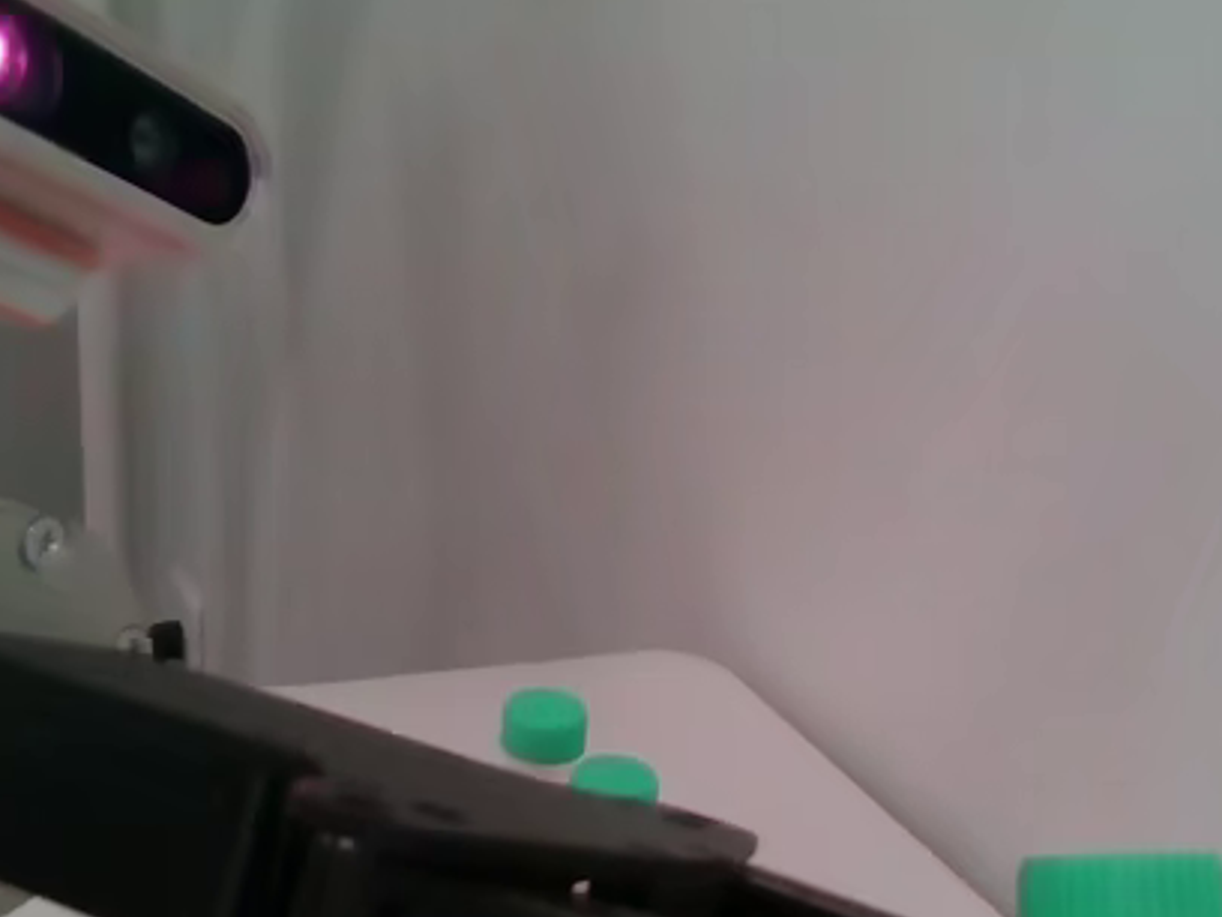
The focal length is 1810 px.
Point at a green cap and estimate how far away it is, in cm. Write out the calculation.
Position in the image: (543, 723)
Edges: (504, 728), (585, 728)
Size in the image = 585 - 504 = 81 px
Actual size ≈ 2.4 cm
Depth = focal length × actual size / size in the image = 1810 × 2.4 / 81 = 53.6 cm
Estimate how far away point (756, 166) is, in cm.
74.9
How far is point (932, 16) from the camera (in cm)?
64.5
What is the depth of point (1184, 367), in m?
0.566
